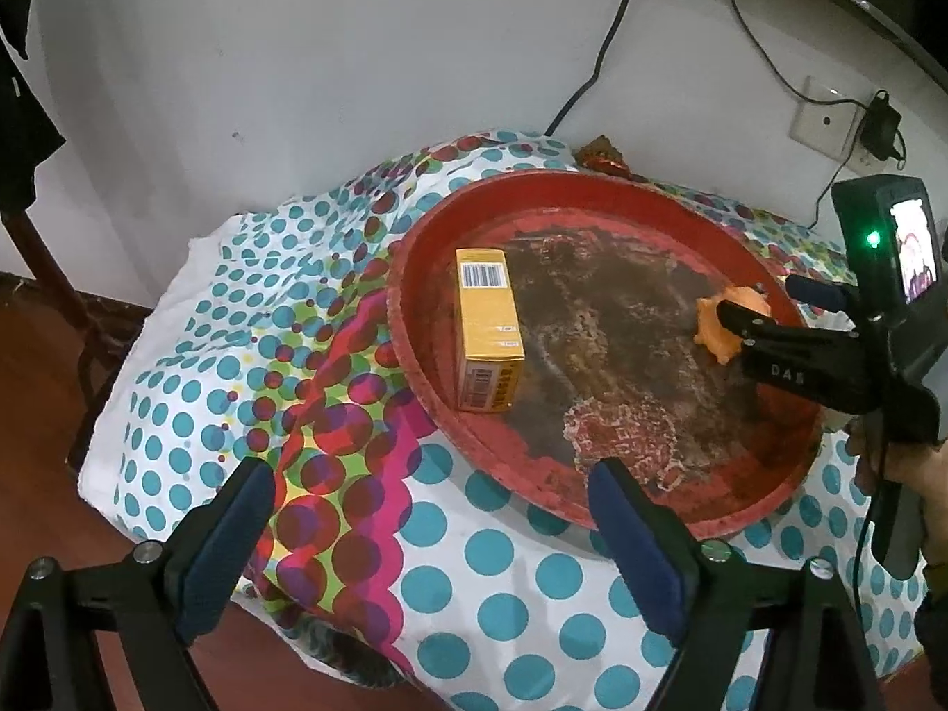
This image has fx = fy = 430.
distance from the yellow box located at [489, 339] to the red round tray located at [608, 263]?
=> 180 millimeters
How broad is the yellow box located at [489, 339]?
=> 32 millimeters
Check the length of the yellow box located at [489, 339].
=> 98 millimeters
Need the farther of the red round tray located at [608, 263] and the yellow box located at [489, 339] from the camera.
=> The red round tray
